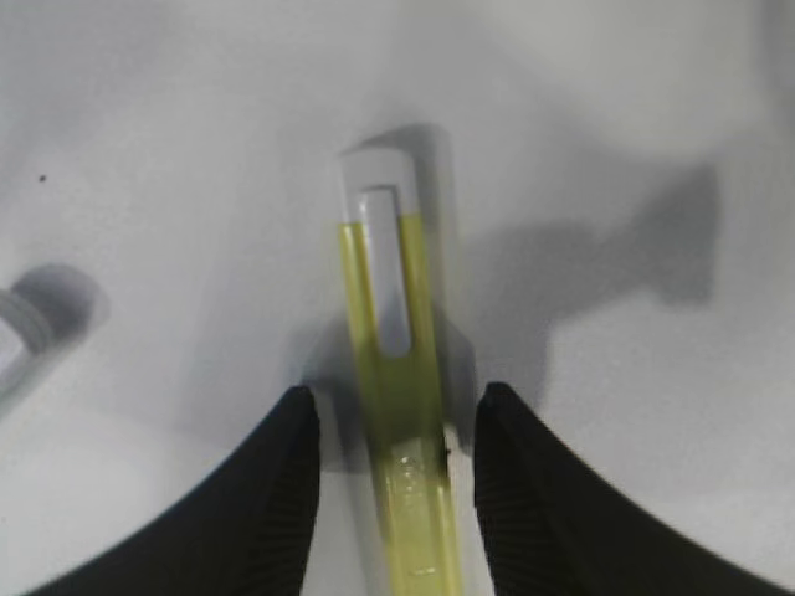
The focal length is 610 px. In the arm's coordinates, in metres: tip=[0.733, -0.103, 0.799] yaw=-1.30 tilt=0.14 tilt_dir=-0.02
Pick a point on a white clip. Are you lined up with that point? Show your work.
White clip: at (395, 286)
Where the gripper would land: (393, 401)
Offset right in the picture: about -0.001 m
Offset up in the picture: about 0.026 m
Picture right, in the arm's axes = (cos(yaw), sin(yaw)) = (cos(-1.30), sin(-1.30)) = (0.267, -0.964)
Picture up, in the arm's axes = (-sin(yaw), cos(yaw)) = (0.964, 0.267)
Move = offset right * picture right + offset up * picture up = -0.001 * (0.267, -0.964) + 0.026 * (0.964, 0.267) = (0.025, 0.008) m
Target = tip + move = (0.733, -0.103) + (0.025, 0.008) = (0.758, -0.095) m
Length of the move = sqrt(0.025^2 + 0.008^2) = 0.026 m
Lined up (within 0.02 m)? 0.026 >= 0.02, so no
